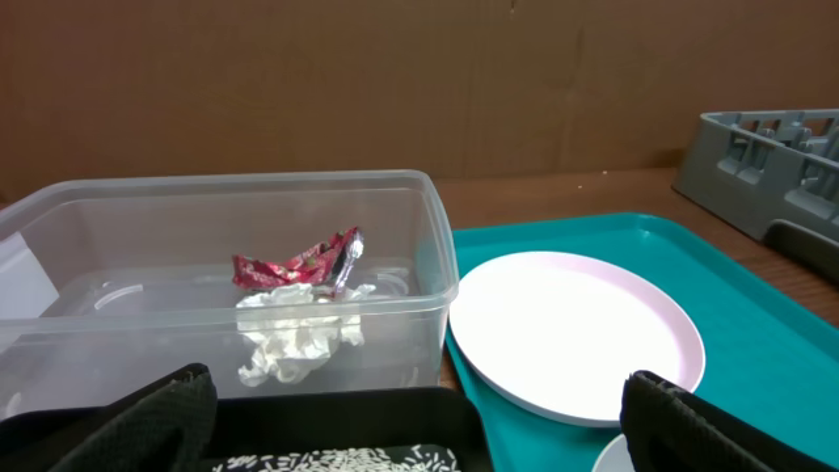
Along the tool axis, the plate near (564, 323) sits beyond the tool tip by 209 millimeters.
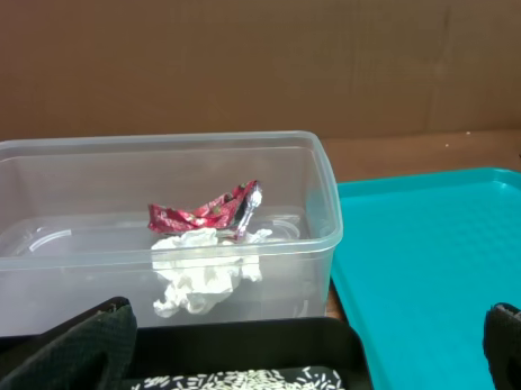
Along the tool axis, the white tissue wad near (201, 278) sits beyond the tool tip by 112 millimeters.
